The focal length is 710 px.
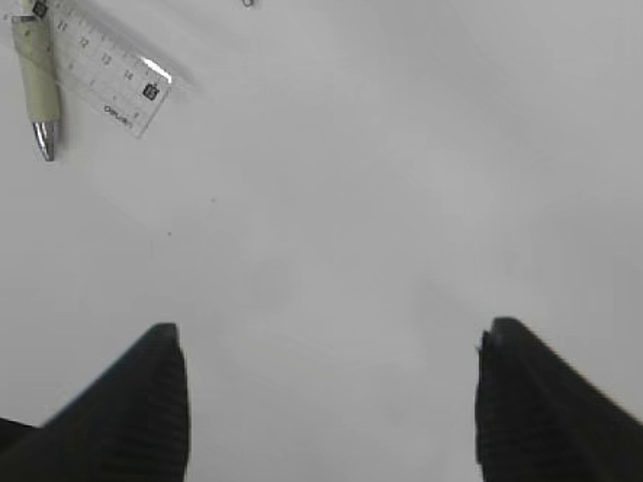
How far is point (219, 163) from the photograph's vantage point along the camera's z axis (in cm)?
28.4

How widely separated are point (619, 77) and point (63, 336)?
250mm

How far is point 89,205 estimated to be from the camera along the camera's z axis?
294mm

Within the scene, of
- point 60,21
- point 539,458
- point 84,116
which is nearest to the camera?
point 539,458

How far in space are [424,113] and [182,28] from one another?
0.099 m

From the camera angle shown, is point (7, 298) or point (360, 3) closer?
point (360, 3)

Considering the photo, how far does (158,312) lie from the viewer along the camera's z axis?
30.7 centimetres

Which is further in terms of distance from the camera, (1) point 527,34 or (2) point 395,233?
(2) point 395,233

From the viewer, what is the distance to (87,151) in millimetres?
287

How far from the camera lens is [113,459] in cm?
8.4

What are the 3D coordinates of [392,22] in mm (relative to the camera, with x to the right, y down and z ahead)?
(27, -82, 262)

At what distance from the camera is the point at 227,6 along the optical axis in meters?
0.265

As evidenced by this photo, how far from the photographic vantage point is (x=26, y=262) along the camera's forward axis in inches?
11.99

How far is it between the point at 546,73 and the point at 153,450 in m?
0.216

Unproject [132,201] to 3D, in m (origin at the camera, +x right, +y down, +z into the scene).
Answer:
(-0.077, -0.016, 0.292)

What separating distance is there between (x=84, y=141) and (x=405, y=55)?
0.432 feet

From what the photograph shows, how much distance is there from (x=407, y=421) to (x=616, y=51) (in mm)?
173

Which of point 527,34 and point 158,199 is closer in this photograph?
point 527,34

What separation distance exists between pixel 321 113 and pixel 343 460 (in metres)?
0.154

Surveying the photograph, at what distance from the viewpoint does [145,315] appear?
30.8 centimetres

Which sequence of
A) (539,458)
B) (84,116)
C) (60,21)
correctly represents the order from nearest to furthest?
(539,458) < (60,21) < (84,116)

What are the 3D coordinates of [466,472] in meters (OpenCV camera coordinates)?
(0.063, 0.100, 0.318)

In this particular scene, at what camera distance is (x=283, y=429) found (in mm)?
319
